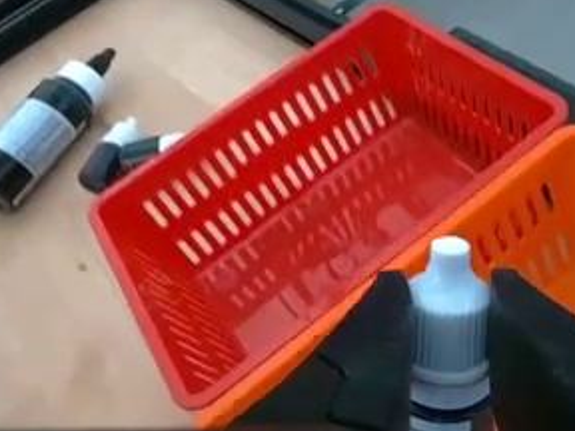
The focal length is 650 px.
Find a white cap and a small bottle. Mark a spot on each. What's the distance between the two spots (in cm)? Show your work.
White cap: at (450, 292), depth ≈ 9.7 cm
Small bottle: at (10, 162), depth ≈ 34.6 cm
Difference across the image ≈ 21.2 cm
Depth difference = 34.6 − 9.7 = 24.9 cm
Straight-line distance = √(difference across the image² + depth difference²) = √(21.2² + 24.9²) = 32.7 cm
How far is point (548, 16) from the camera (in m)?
1.63
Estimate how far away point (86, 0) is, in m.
0.50
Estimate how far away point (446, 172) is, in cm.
27.9
